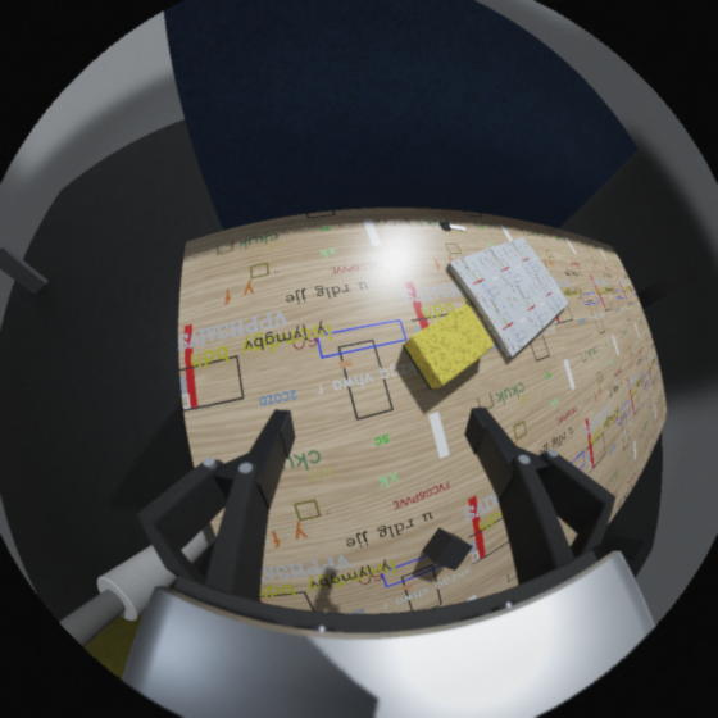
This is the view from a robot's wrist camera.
**Question:** Quick one: depth of the block located at (446, 549)?
**Answer:** 0.208 metres

**Question:** Along the viewing direction, how far away is the spot at (301, 345)?
**Answer:** 0.284 metres

**Question:** What is the true 3D distance from the block located at (446, 549) to the sponge located at (448, 346)?
**Answer:** 0.236 metres

